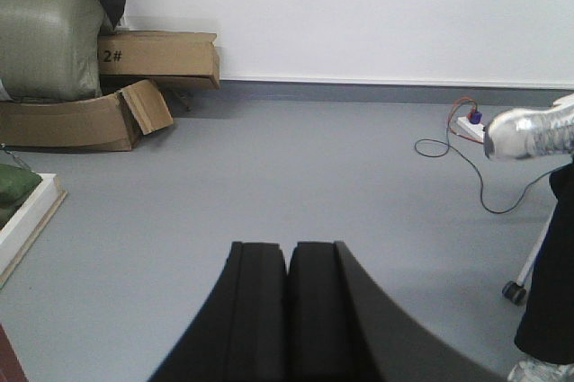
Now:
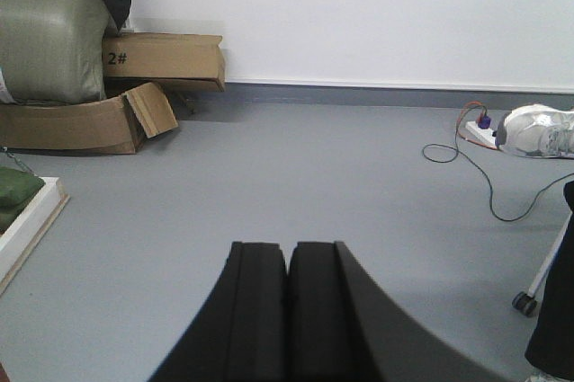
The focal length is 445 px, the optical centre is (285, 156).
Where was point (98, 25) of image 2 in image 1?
[93, 23]
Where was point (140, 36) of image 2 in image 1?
[135, 34]
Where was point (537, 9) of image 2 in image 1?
[526, 6]
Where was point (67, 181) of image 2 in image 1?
[64, 177]
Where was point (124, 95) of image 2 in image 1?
[120, 92]
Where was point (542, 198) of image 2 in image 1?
[530, 191]
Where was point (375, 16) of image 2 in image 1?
[368, 14]
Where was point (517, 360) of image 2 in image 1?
[507, 346]
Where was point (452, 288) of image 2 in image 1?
[443, 279]
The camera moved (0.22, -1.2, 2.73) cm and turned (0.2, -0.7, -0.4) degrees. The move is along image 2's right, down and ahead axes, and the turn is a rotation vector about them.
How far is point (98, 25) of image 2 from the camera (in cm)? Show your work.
Same point in image 1: (93, 23)
Lens distortion: small
Without the rotation = (93, 23) rotated by (-0.2, 0.7, 0.4) degrees = (101, 24)
Disparity in x = 101 - 98 = 3 px, too small to triangulate
Depth: about 186.6 cm
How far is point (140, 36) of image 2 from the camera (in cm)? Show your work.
Same point in image 1: (135, 34)
Lens distortion: small
Without the rotation = (135, 34) rotated by (-0.2, 0.7, 0.4) degrees = (142, 35)
Disparity in x = 142 - 140 = 2 px, too small to triangulate
Depth: about 211.7 cm
